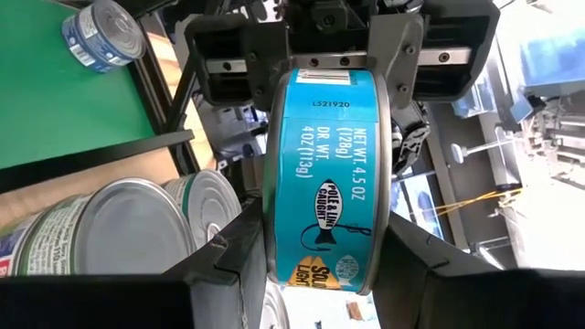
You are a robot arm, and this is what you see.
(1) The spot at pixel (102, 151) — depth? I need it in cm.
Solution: 19.1
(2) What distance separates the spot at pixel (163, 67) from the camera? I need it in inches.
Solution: 23.6
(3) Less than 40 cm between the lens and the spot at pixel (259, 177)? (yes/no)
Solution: no
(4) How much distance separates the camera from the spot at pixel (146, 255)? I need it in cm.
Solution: 15.9
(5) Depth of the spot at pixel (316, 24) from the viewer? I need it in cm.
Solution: 18.9
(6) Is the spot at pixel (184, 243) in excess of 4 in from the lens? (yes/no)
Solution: yes
